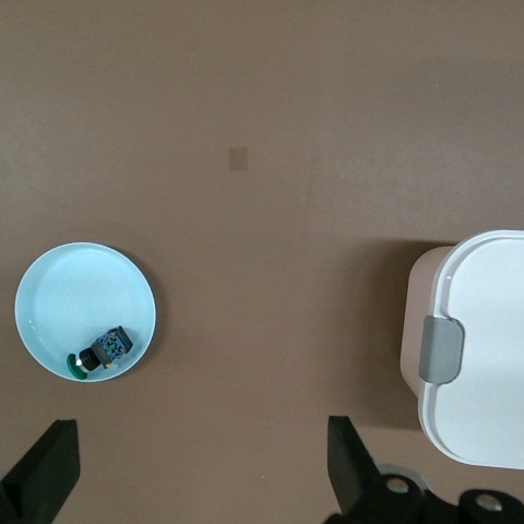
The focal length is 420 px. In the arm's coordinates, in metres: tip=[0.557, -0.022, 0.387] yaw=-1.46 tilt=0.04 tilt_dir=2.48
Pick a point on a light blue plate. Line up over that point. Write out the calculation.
Light blue plate: pixel (82, 289)
Where the gripper would land: (233, 279)
Offset right in the image: about -0.201 m
Offset up in the image: about -0.012 m
Image right, in the arm's axes = (cos(yaw), sin(yaw)) = (cos(-1.46), sin(-1.46)) = (0.111, -0.994)
Image up, in the arm's axes = (-sin(yaw), cos(yaw)) = (0.994, 0.111)
Move = offset right * image right + offset up * image up = -0.201 * (0.111, -0.994) + (-0.012) * (0.994, 0.111) = (-0.034, 0.198) m
New position = tip + move = (0.557, -0.022) + (-0.034, 0.198) = (0.523, 0.176) m
Distance to move = sqrt((-0.034)^2 + 0.198^2) = 0.201 m
Lined up before the move (within 0.02 m)? 0.201 >= 0.02, so no
